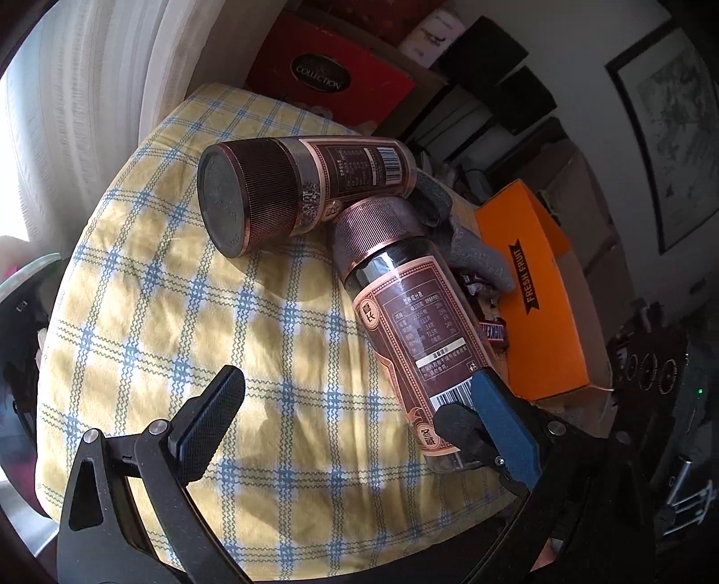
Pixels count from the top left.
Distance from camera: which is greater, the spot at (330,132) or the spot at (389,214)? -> the spot at (330,132)
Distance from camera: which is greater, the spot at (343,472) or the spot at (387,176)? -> the spot at (387,176)
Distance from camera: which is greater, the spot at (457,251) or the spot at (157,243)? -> the spot at (457,251)
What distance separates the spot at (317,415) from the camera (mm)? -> 142 mm
